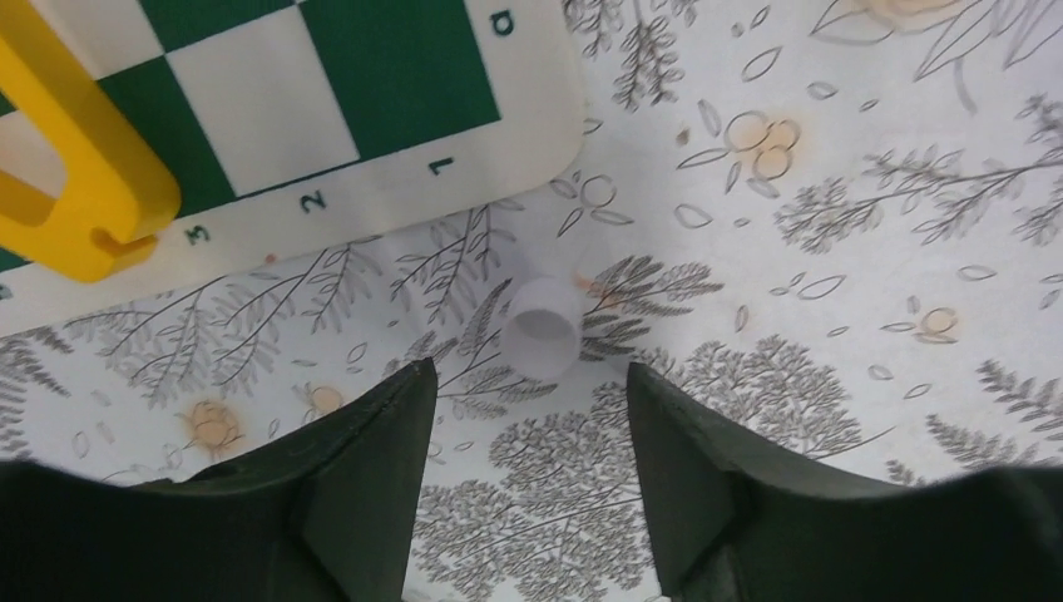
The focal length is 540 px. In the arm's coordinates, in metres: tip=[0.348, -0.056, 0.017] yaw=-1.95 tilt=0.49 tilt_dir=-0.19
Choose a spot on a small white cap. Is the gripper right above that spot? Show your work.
Small white cap: at (544, 319)
Spot straight below the gripper: (527, 369)
Error right in the picture ≈ 0.005 m
Error up in the picture ≈ 0.015 m
Picture right, in the arm's axes = (cos(yaw), sin(yaw)) = (cos(-1.95), sin(-1.95)) = (-0.370, -0.929)
Picture up, in the arm's axes = (-sin(yaw), cos(yaw)) = (0.929, -0.370)
Move = error right · picture right + error up · picture up = 0.005 · (-0.370, -0.929) + 0.015 · (0.929, -0.370) = (0.012, -0.010) m
Goal = tip + move = (0.348, -0.056) + (0.012, -0.010) = (0.360, -0.066) m
Length of the move = √(0.012² + (-0.010)²) = 0.016 m
Lined up (within 0.02 m)? 0.016 < 0.02, so yes
